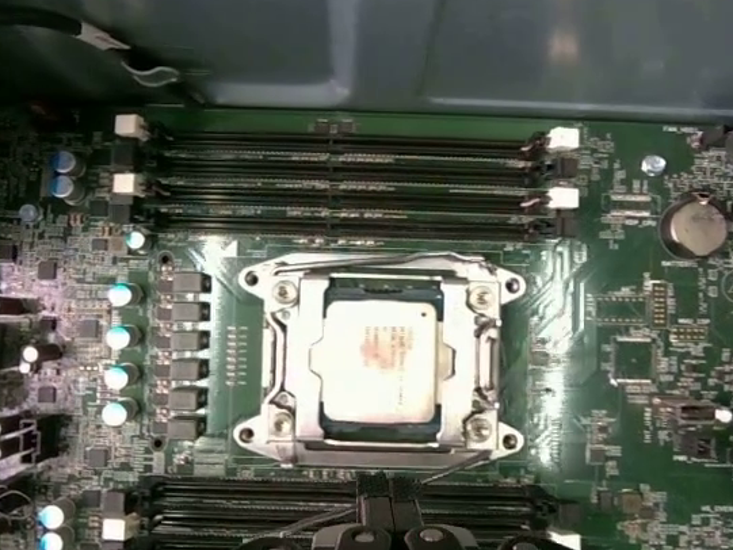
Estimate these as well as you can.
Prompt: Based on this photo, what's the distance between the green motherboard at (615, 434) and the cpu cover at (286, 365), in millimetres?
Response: 122

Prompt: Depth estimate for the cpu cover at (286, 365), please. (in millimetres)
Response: 186

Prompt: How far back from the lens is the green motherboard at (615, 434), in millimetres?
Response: 194

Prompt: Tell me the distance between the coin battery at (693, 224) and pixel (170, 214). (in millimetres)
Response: 188

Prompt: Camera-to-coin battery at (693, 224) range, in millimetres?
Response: 194

